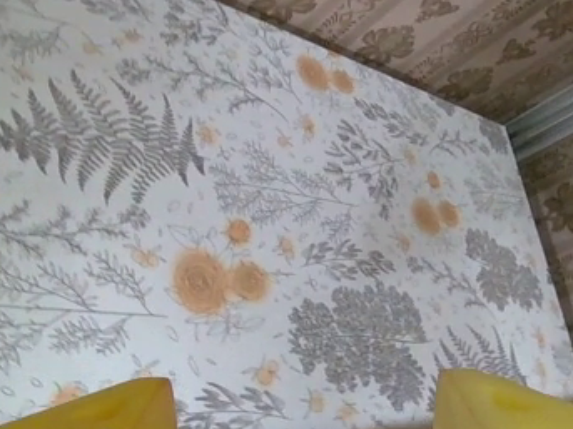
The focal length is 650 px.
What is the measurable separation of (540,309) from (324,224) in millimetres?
311

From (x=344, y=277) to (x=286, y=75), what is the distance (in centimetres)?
19.6

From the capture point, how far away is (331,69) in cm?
65.0

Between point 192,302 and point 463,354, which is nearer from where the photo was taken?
point 192,302

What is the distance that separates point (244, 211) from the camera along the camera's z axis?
503 mm

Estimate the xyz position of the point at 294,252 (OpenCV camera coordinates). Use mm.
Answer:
(7, 30, 520)

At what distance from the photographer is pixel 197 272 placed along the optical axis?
17.90 inches

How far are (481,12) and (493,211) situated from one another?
224 millimetres

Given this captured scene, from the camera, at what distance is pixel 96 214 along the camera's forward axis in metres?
0.422

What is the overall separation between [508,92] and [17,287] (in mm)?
642

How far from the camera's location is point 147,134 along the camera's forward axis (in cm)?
47.3

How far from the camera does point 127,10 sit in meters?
0.508

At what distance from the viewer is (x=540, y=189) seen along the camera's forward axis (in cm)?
86.0

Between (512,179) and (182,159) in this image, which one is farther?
(512,179)

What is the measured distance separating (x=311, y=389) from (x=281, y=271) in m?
0.089

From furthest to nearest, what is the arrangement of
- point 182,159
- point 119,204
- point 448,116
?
point 448,116, point 182,159, point 119,204

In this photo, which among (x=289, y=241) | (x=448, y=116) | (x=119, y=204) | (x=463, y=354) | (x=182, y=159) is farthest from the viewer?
(x=448, y=116)

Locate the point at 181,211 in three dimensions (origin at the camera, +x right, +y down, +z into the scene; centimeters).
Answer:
(-7.5, -0.3, 46.5)

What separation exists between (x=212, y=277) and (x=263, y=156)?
4.96 inches

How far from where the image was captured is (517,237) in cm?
75.2

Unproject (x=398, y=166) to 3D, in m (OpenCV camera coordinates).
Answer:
(0.113, -0.050, 0.658)

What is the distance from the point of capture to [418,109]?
2.389 ft

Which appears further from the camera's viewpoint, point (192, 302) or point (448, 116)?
point (448, 116)
